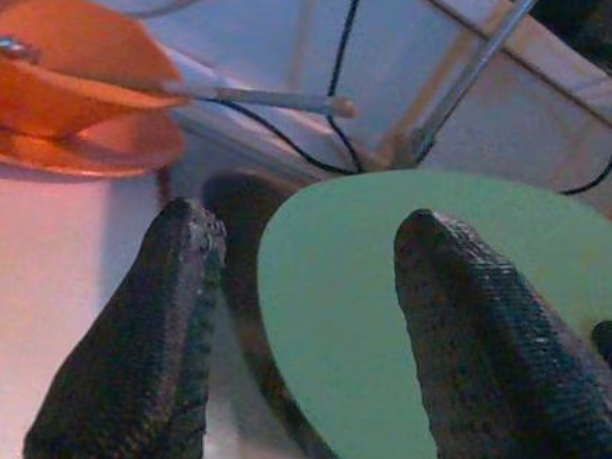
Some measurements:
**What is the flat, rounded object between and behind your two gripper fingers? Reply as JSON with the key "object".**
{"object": "green plate"}

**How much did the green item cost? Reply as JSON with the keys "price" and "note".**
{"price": null, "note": "I can't tell the price from a photo."}

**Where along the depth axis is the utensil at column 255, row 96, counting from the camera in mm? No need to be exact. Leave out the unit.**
303

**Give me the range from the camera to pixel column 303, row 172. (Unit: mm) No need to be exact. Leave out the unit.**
544

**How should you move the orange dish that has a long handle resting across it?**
Keep it level and move slowly.

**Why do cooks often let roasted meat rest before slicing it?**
Resting helps the meat hold on to its juices when it is cut.

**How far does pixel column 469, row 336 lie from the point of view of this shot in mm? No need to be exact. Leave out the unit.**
72

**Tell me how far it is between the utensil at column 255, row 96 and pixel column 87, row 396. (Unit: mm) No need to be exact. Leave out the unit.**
260

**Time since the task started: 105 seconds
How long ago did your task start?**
The task started 105 seconds ago.

